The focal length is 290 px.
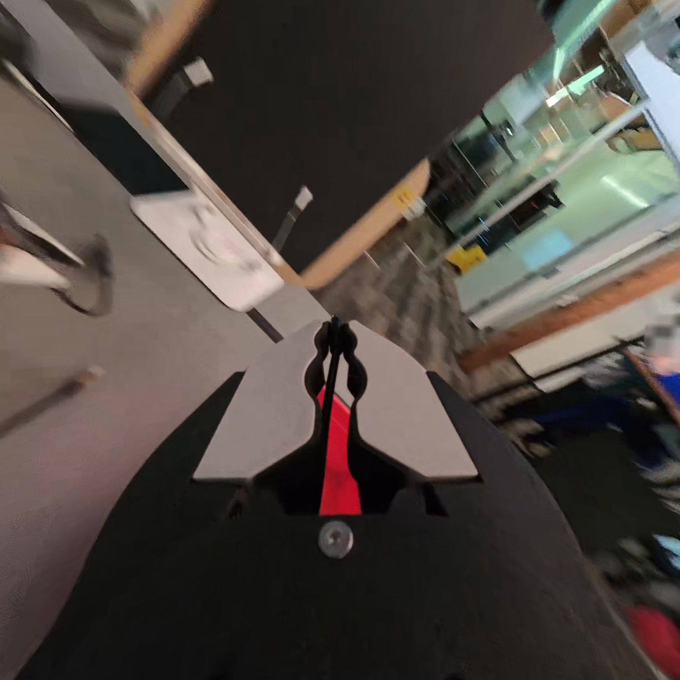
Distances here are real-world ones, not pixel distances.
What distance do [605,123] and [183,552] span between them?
5.43 meters

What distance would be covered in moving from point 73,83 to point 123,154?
0.15m

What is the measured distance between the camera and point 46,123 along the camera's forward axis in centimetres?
40.3

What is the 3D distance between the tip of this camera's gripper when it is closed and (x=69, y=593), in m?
0.30

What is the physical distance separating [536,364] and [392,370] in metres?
5.63

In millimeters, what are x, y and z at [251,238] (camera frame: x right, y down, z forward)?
(-111, -128, 359)

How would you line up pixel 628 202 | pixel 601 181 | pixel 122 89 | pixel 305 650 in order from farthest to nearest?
pixel 601 181 → pixel 628 202 → pixel 122 89 → pixel 305 650

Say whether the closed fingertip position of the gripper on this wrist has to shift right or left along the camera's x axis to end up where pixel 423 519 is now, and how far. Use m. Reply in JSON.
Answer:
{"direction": "right", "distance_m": 0.017}

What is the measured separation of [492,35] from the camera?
0.34 meters

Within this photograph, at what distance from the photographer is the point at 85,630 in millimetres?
43

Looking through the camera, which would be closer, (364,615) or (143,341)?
(364,615)

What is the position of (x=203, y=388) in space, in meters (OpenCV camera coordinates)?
(-0.177, 0.063, 0.371)

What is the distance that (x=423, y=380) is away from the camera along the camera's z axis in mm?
92

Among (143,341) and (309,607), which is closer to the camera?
(309,607)

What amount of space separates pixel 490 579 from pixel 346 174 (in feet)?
1.27

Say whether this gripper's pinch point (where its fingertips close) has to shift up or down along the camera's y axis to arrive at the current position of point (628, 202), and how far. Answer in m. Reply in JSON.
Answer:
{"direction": "up", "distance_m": 1.505}

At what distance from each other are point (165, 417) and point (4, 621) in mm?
171

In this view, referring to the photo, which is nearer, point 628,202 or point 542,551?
point 542,551

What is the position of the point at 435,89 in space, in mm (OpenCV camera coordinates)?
(111, -292, 332)

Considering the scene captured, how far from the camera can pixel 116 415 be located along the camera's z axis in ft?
0.97

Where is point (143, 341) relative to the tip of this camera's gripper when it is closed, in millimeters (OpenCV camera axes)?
(-239, 8, 203)

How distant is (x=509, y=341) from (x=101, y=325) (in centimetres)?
301.6

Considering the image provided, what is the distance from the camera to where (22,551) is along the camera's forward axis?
0.716ft

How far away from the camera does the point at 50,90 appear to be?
1.421 ft

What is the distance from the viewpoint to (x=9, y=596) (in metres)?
0.21

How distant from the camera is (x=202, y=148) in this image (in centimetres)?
34.8

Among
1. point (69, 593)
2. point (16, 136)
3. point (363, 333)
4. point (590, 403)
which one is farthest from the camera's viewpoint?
point (590, 403)
